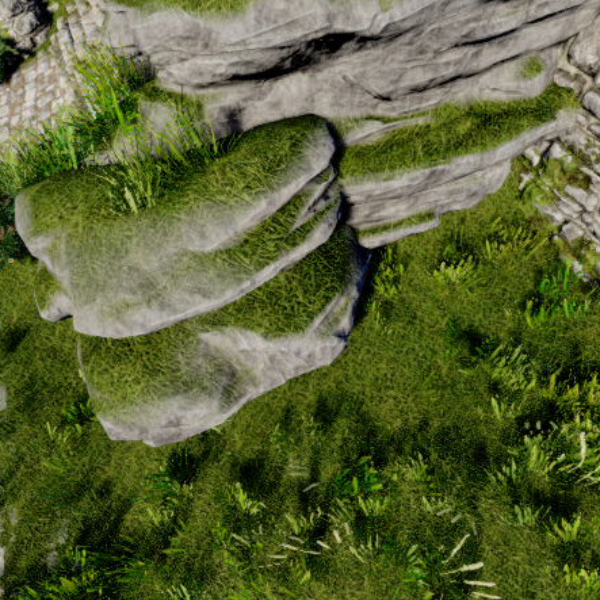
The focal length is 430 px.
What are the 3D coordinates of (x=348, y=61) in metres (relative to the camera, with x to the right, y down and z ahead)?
(0.50, -2.48, 4.36)

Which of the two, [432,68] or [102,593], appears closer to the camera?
[432,68]

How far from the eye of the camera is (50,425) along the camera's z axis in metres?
5.79

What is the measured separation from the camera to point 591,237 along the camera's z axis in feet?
18.7

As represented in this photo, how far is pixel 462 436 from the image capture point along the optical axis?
5.31m

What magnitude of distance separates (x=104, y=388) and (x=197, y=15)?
3.72 meters

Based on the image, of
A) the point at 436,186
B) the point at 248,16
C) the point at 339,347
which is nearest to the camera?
the point at 248,16

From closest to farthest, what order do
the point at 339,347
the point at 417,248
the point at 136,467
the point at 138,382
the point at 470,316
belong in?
the point at 138,382 < the point at 339,347 < the point at 136,467 < the point at 470,316 < the point at 417,248

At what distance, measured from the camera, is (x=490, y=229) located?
648cm

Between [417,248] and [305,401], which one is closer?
[305,401]

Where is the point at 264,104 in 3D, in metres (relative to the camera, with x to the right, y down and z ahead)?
(-0.40, -2.17, 4.64)

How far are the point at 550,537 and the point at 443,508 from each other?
40.5 inches

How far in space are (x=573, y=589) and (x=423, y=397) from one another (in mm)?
2186

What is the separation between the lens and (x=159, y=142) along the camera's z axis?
4.62m

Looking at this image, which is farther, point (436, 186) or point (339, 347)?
point (436, 186)

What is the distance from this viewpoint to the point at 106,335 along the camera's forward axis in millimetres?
4092

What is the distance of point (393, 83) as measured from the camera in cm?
459

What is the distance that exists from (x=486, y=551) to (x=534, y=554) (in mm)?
447

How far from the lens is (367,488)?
5.13m

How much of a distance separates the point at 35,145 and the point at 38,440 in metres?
3.81

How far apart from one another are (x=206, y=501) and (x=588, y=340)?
4930 mm

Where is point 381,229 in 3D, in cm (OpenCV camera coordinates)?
(99, -89, 539)

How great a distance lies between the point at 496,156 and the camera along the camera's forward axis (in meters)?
4.90
